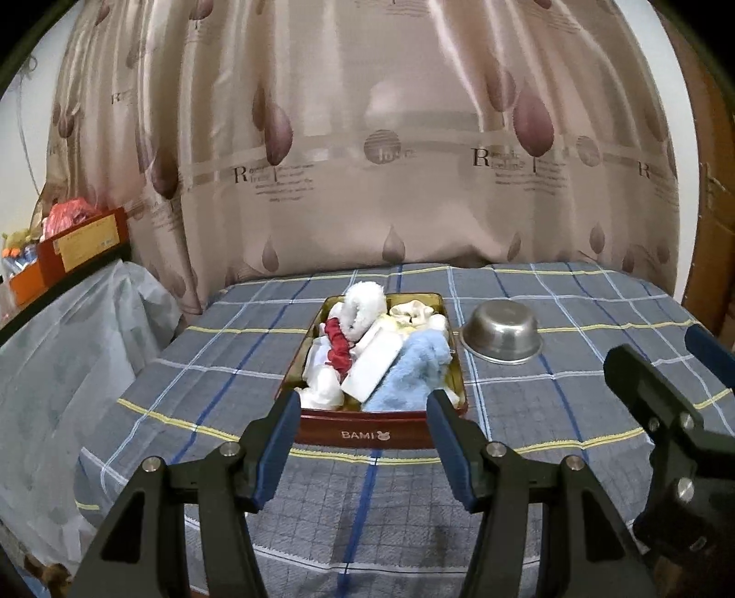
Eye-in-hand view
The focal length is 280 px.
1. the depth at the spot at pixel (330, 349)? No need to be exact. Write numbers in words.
thirty-six centimetres
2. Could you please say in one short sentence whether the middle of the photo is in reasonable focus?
Yes, the middle of the photo is reasonably sharp and clear.
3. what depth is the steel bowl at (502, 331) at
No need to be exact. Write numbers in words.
thirty-three centimetres
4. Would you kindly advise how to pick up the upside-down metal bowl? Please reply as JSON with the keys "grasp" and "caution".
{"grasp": "Grip the bowl gently from opposite sides", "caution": "The smooth metal may slip, so close the fingers slowly and lift steadily"}
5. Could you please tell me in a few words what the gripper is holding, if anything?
Nothing; the gripper is empty.
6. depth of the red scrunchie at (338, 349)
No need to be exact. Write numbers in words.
thirty-five centimetres
